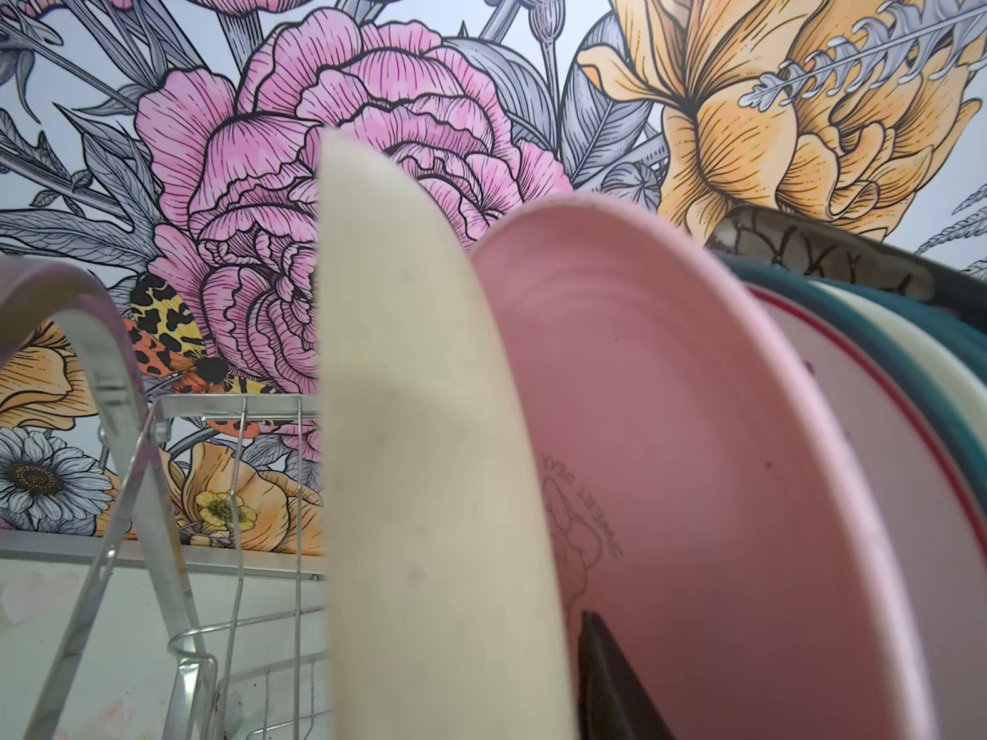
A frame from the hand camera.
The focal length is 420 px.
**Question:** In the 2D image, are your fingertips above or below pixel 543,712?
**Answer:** above

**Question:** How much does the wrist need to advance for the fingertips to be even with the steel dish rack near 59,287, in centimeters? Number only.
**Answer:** 5.7

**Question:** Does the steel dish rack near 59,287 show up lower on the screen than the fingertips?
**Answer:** no

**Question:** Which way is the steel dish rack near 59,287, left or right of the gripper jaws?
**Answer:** left

